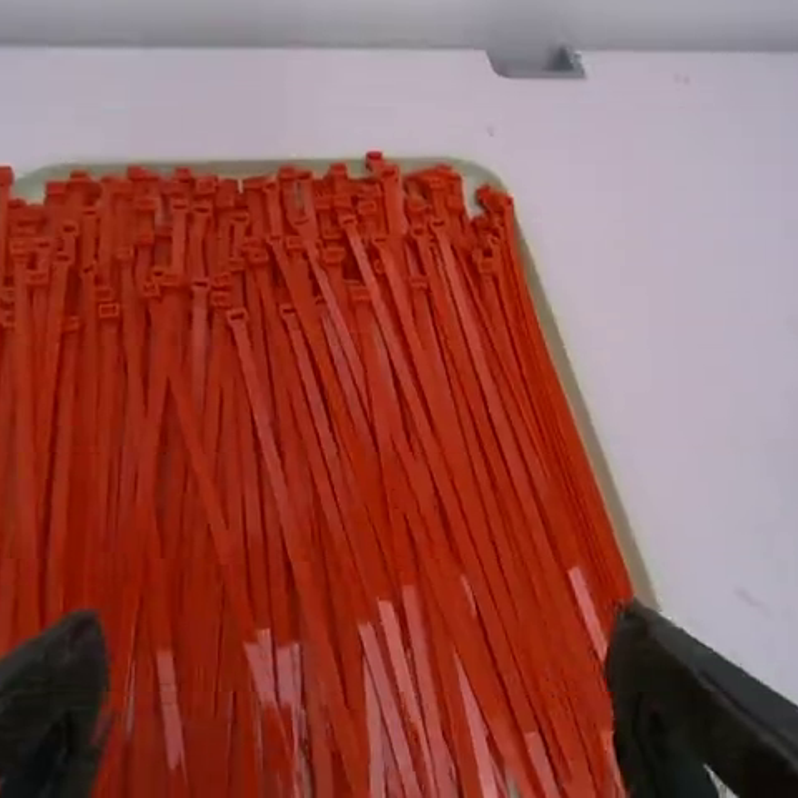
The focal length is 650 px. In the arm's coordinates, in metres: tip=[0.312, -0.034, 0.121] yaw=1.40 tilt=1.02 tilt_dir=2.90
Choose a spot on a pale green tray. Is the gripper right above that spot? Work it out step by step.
Pale green tray: pixel (571, 391)
Going straight down, the gripper lands at: (313, 738)
Error right in the image ~ 0.117 m
Error up in the image ~ 0.146 m
Image right, in the arm's axes = (cos(yaw), sin(yaw)) = (cos(1.40), sin(1.40)) = (0.170, 0.985)
Image up, in the arm's axes = (-sin(yaw), cos(yaw)) = (-0.985, 0.170)
Move = error right * image right + error up * image up = 0.117 * (0.170, 0.985) + 0.146 * (-0.985, 0.170) = (-0.124, 0.140) m
Target = tip + move = (0.312, -0.034) + (-0.124, 0.140) = (0.188, 0.106) m
Length of the move = sqrt((-0.124)**2 + 0.140**2) = 0.187 m
Lined up (within 0.02 m)? 0.187 >= 0.02, so no
